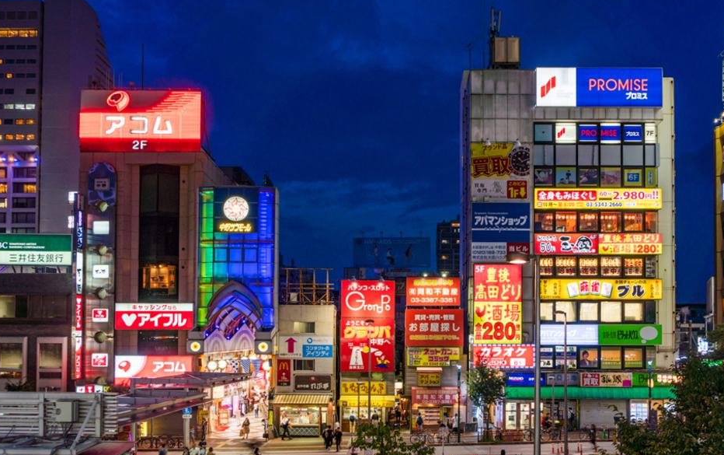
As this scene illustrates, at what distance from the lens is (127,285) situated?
54.4 m

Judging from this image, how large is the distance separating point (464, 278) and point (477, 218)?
322 inches

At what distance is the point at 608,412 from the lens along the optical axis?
5702cm

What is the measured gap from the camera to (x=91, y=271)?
2093 inches

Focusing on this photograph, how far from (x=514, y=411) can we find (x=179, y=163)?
30.0 m

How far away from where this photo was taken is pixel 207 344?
5277 centimetres

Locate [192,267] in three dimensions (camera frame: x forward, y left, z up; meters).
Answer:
(54.89, 12.04, -2.86)

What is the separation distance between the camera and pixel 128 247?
54574 millimetres

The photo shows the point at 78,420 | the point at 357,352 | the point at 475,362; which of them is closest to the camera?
the point at 78,420

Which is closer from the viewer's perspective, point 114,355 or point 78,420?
point 78,420

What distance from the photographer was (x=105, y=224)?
54.1 meters

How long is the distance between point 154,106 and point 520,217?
2797 centimetres

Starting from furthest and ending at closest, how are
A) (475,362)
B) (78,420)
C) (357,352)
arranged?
(475,362) > (357,352) > (78,420)

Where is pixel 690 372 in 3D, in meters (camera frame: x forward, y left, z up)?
(16.11, -6.91, -3.04)

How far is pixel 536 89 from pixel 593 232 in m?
11.5

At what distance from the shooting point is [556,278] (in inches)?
2263

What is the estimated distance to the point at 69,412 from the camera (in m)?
16.8

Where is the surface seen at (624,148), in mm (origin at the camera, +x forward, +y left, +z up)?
(57874, -19824, 5990)

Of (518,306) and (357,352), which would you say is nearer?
(357,352)

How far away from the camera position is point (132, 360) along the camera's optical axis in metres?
52.8

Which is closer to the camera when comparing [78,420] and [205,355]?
[78,420]

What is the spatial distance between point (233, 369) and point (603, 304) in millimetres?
27678

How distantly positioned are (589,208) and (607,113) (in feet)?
24.6
